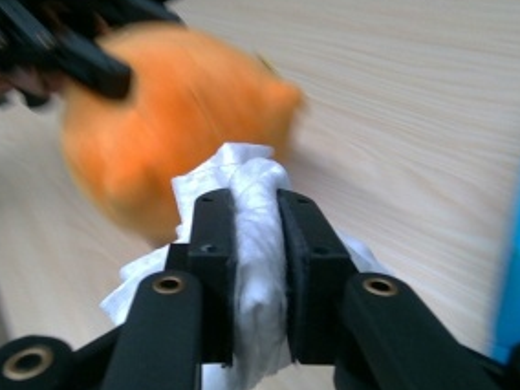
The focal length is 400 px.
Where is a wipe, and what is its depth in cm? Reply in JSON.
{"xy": [240, 169], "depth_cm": 11.9}
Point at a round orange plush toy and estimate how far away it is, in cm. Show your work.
Location: (207, 99)
Opposite edges: (108, 215), (230, 46)
Apparent span = √((230 - 108)² + (215 - 46)²) = 208 px
True span ≈ 10.4 cm
Distance from the camera = focal length · true span / apparent span = 400 · 10.4 / 208 = 20.0 cm
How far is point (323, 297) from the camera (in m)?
0.072
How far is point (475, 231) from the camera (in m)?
0.207
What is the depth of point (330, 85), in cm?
34.5
